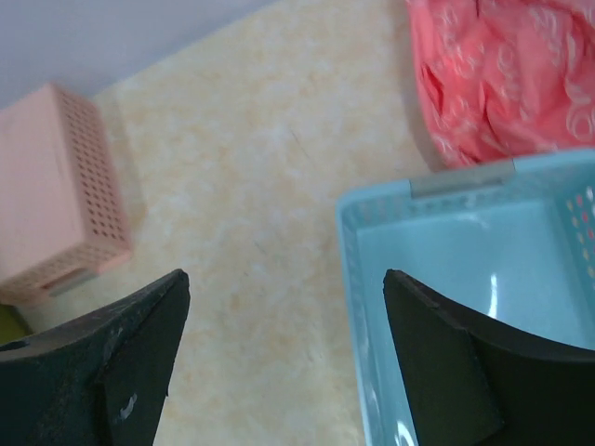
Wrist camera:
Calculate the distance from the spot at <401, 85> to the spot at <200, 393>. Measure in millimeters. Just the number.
477
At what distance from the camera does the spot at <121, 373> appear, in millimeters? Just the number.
89
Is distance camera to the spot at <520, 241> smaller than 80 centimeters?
Yes.
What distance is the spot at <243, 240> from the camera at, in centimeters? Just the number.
49
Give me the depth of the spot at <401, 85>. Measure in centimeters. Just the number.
49
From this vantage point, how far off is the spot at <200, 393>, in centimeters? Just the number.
45
